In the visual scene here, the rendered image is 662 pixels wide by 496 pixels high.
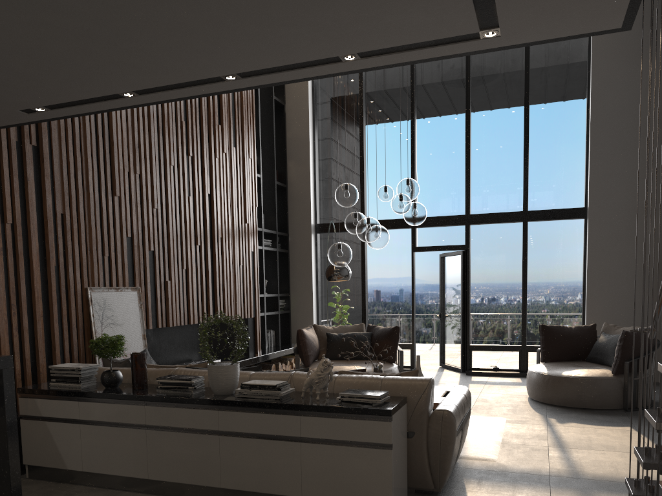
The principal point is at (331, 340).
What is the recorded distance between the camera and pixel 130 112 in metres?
5.71

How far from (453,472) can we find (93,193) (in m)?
4.06

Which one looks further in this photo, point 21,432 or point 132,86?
point 21,432

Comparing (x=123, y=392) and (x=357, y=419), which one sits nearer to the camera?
(x=357, y=419)

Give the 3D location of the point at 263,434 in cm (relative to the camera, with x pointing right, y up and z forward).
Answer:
(-42, -60, 355)

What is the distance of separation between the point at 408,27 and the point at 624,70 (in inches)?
261

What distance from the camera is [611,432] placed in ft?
17.5

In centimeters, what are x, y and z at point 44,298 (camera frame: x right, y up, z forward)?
(-242, 35, 478)

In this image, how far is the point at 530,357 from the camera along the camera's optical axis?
879 cm

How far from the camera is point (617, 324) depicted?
810cm

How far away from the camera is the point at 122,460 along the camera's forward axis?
3962 millimetres

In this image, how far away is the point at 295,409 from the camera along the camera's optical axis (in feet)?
11.3

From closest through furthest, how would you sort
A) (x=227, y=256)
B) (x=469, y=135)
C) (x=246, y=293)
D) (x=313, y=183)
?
(x=227, y=256) → (x=246, y=293) → (x=469, y=135) → (x=313, y=183)

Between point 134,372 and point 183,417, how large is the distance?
58 centimetres

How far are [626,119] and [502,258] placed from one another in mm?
2484

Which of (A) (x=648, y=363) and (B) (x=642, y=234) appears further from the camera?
(B) (x=642, y=234)

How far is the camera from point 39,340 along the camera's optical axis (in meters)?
4.70

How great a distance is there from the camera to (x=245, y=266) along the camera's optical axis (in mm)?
7983

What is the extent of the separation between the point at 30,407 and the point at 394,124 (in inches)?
283

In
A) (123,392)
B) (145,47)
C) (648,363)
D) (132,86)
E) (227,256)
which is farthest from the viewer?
(227,256)

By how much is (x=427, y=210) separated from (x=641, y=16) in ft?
12.5

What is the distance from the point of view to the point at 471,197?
8896mm

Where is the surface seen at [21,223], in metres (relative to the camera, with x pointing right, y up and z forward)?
(-2.48, 0.93, 4.52)
